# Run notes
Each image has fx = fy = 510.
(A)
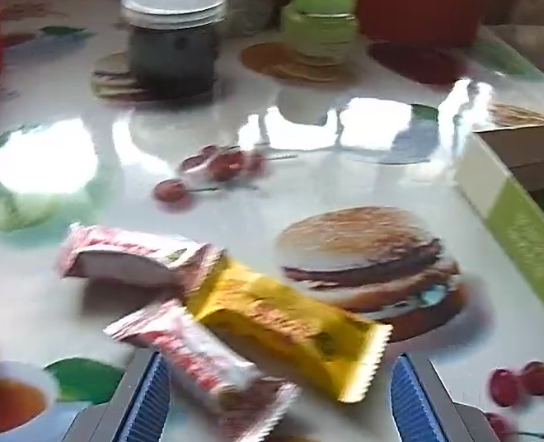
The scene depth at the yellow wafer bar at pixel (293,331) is 19.4 centimeters.
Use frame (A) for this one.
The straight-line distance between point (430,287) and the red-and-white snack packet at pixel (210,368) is 12.0 centimeters.
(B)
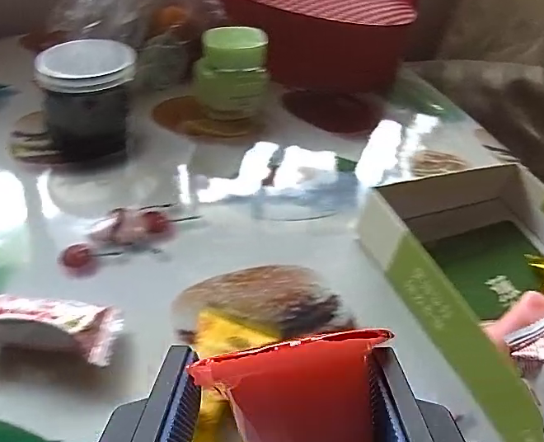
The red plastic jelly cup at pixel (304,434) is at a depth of 9.4 centimeters.
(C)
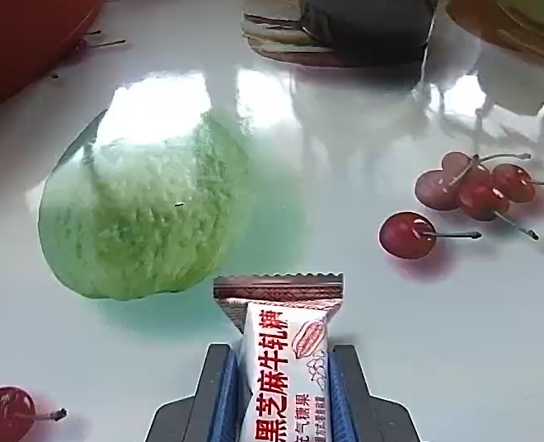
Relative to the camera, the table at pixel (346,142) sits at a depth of 18.2 centimeters.
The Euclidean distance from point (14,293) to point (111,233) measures 3.6 centimeters.
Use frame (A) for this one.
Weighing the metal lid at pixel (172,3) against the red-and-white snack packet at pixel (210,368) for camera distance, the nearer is the red-and-white snack packet.
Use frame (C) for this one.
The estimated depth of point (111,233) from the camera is 15.5 centimeters.
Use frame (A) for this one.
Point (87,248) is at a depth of 21.3 centimeters.
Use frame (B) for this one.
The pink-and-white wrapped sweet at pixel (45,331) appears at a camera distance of 21.3 centimeters.
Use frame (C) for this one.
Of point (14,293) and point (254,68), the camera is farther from point (254,68).
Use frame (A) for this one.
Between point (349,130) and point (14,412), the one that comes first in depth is point (14,412).
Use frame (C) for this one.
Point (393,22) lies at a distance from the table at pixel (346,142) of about 7.3 centimeters.
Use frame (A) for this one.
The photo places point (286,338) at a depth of 19.3 centimeters.
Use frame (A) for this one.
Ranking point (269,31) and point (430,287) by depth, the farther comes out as point (269,31).
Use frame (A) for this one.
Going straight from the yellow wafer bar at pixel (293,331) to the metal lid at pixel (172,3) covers 23.2 centimeters.
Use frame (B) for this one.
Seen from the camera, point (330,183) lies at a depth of 35.7 centimeters.
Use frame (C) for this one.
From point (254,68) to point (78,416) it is 15.4 centimeters.
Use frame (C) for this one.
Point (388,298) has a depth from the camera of 14.3 centimeters.
